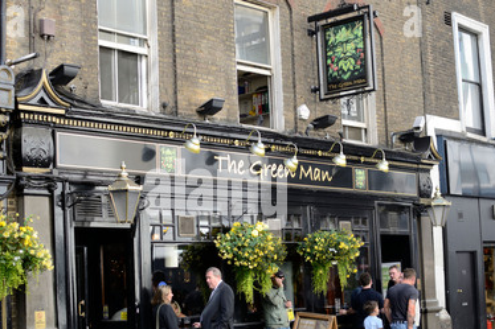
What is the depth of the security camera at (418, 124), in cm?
1501.6
